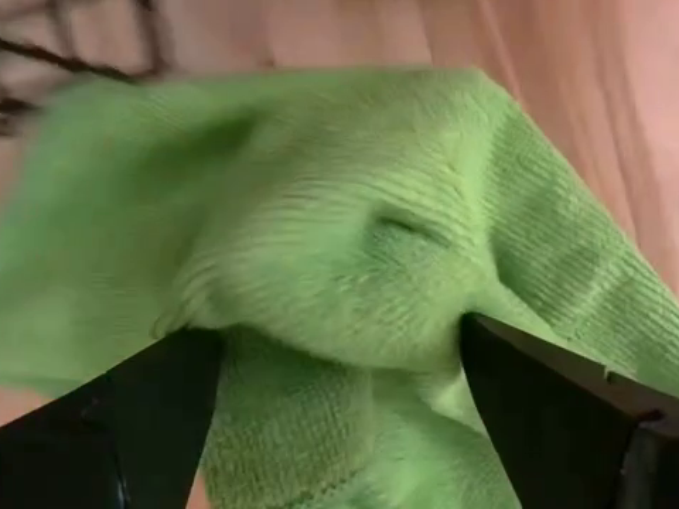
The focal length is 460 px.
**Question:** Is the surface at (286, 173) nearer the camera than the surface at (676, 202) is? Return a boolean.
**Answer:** true

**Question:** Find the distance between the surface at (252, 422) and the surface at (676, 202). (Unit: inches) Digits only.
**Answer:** 5.6

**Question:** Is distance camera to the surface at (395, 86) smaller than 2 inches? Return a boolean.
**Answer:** false

